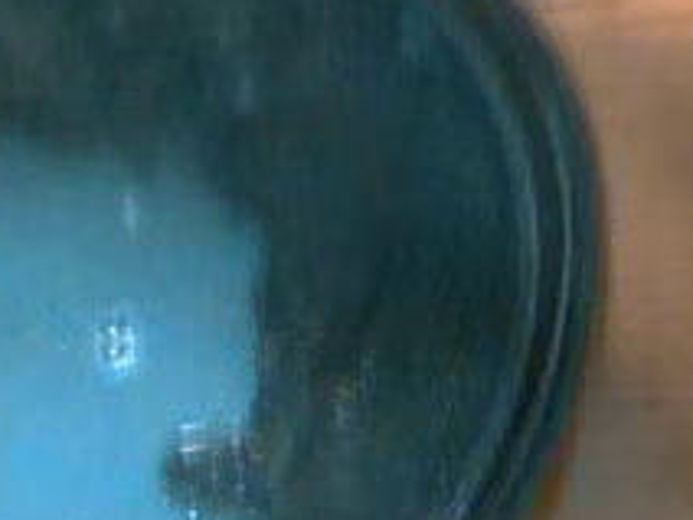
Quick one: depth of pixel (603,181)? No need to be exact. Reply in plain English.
Pixel (603,181) lies at roughly 0.35 meters from the camera.
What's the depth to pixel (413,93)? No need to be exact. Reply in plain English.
The camera's distance to pixel (413,93) comes out to 0.36 meters.
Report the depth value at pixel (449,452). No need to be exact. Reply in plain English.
The estimated depth of pixel (449,452) from the camera is 0.31 meters.
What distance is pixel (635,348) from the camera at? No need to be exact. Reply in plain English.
The camera sees pixel (635,348) at a depth of 0.32 meters.
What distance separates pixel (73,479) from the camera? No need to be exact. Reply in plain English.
As far as I can tell, pixel (73,479) is 0.32 meters from the camera.
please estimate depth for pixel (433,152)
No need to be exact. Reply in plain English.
From the lens, pixel (433,152) is about 0.35 meters away.
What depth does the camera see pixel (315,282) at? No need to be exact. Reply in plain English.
The estimated depth of pixel (315,282) from the camera is 0.34 meters.
